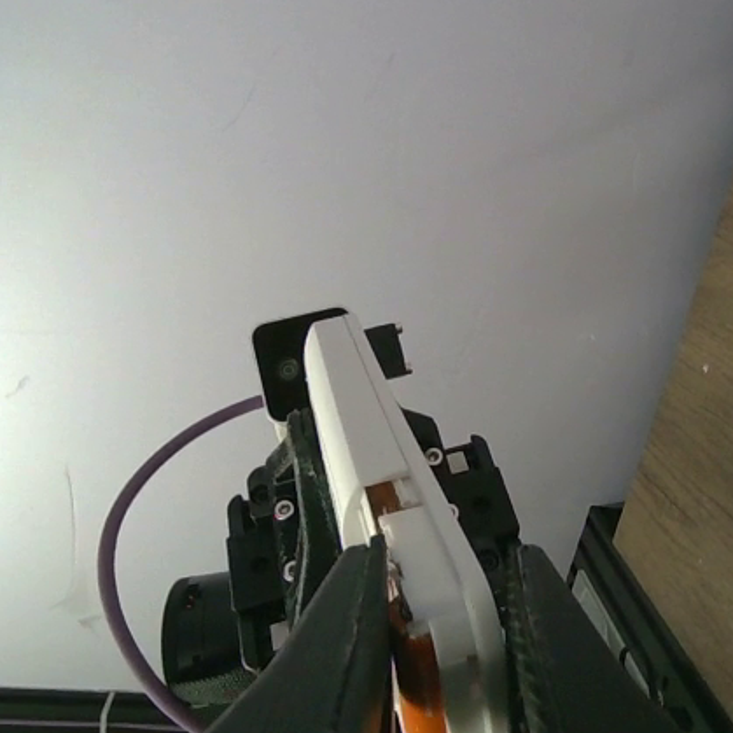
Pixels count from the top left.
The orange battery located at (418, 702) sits 16 millimetres from the gripper's fingertips.
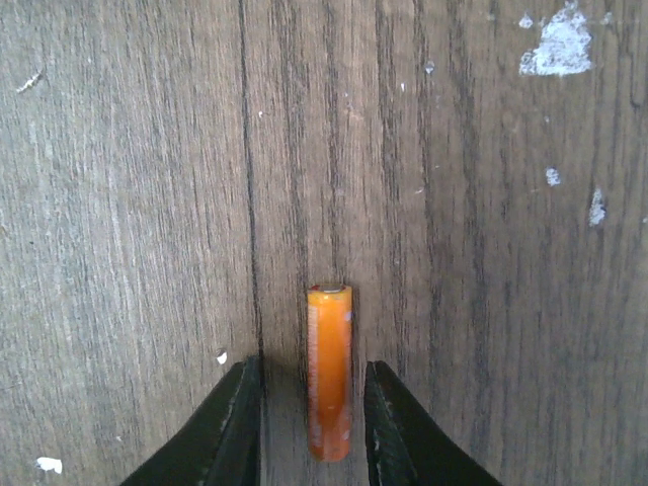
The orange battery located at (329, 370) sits 4 millimetres from the gripper's fingertips.
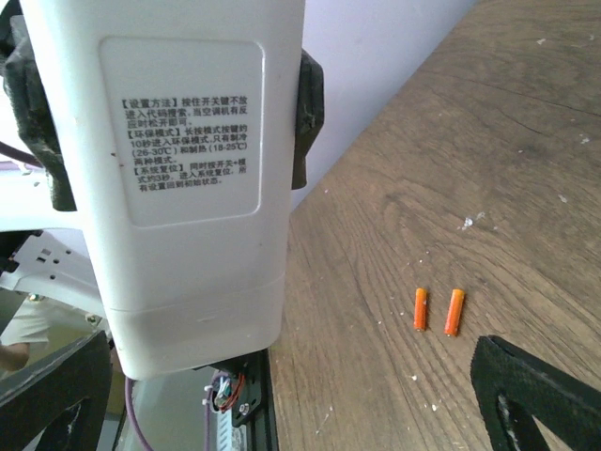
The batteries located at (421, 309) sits 294 millimetres from the gripper's fingertips.
